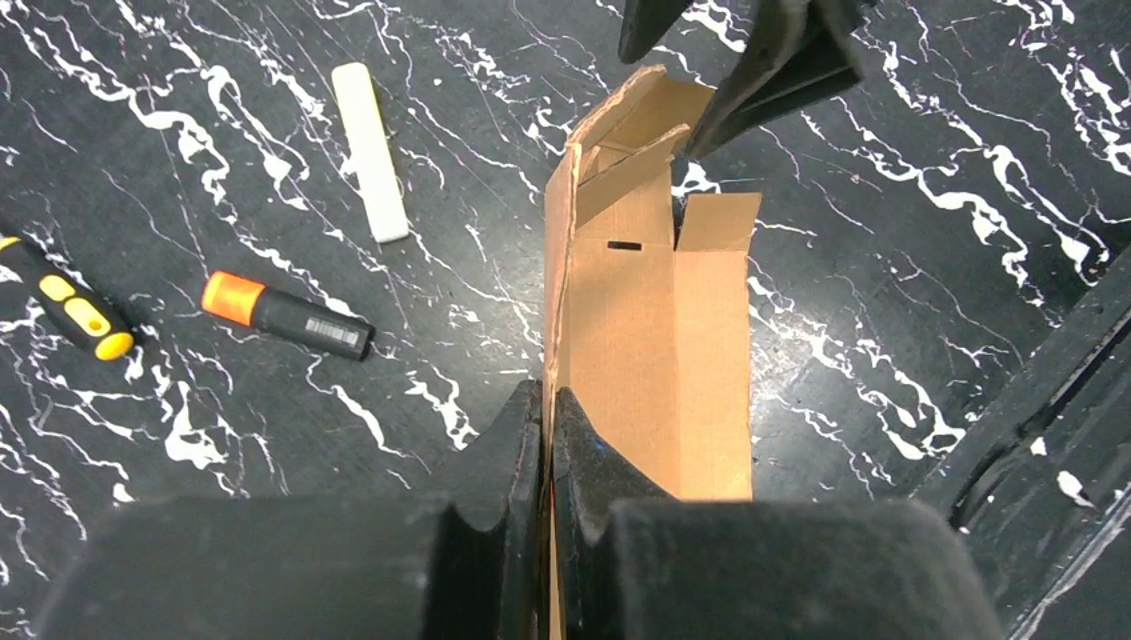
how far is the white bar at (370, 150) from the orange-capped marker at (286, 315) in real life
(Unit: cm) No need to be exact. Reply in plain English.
I'd say 12 cm.

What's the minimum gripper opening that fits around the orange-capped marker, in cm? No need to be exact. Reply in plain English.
My estimate is 3 cm.

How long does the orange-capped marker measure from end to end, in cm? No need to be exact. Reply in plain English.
It's 11 cm long.

